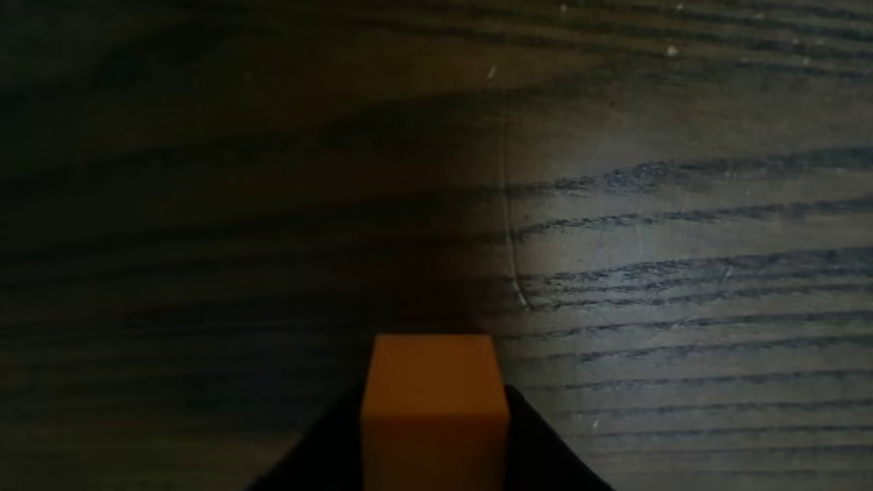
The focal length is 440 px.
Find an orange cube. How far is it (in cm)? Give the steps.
Position in the image: (434, 411)
Endpoints: (362, 412), (508, 412)
Size in the image = 508 - 362 = 146 px
Actual size: about 2.4 cm
Distance = focal length * actual size / size in the image = 440 * 2.4 / 146 = 7.2 cm
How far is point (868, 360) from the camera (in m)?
0.103
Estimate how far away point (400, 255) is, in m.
0.093
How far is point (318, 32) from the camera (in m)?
0.079
